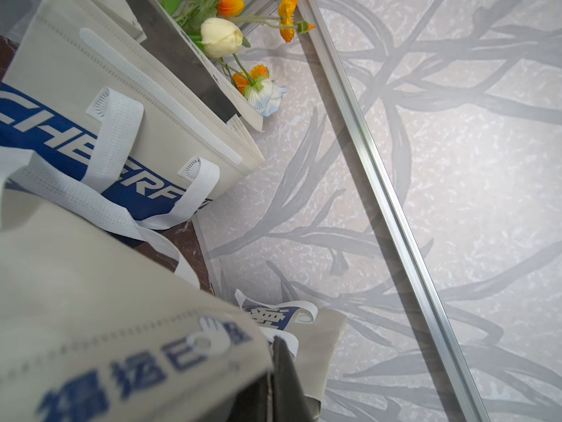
[request] sideways offset the bag at pixel (x=90, y=103) vs gripper
[reply] Left: 13.7 centimetres.
[request] Tell me how much farther the gripper must advance to line up with the bag at pixel (x=90, y=103).
[reply] 13.1 centimetres.
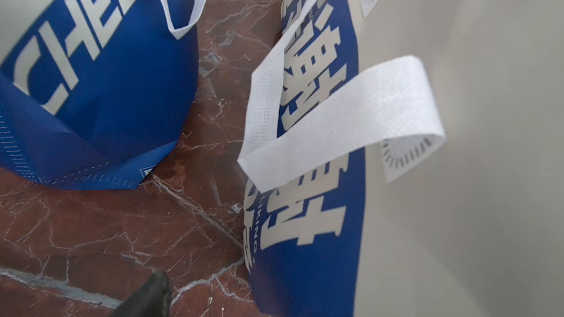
[request] sideways offset the bag at pixel (x=53, y=62) vs gripper
[reply] Left: 10.6 centimetres.
[request] Tell me how much farther the gripper must advance to line up with the bag at pixel (x=53, y=62).
[reply] 6.2 centimetres.
